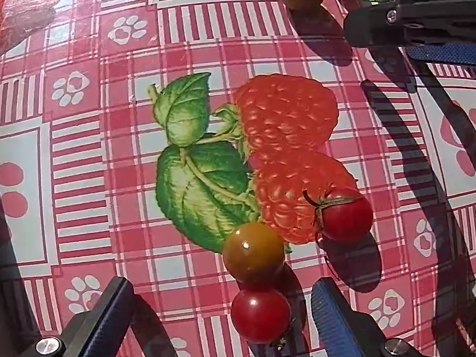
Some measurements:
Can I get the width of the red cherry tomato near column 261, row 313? approx. 2.2 cm
